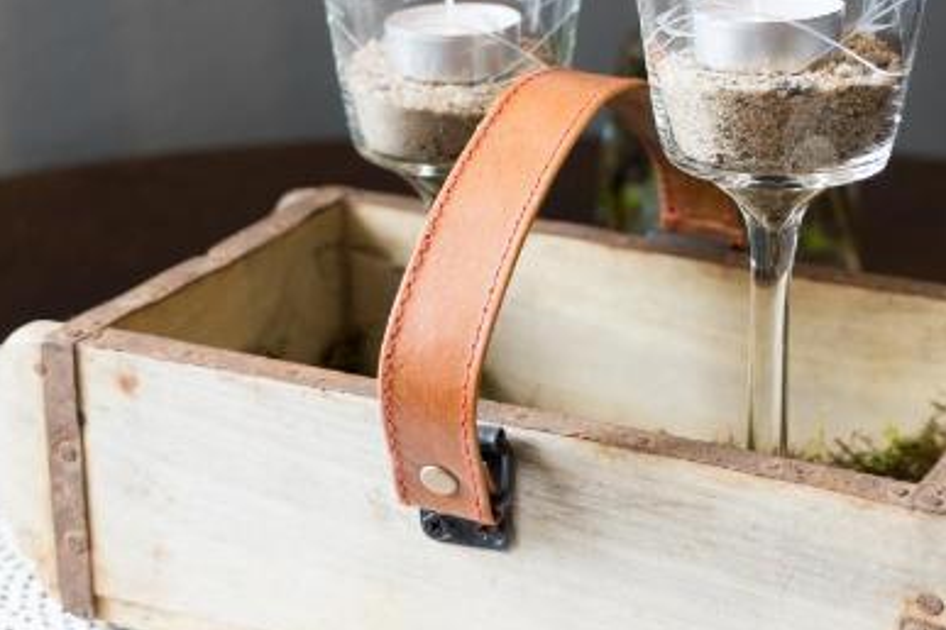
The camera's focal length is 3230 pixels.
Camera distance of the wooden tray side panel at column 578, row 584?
Approximately 77.6 cm.
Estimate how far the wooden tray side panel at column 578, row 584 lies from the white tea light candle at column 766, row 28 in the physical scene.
14.2 cm
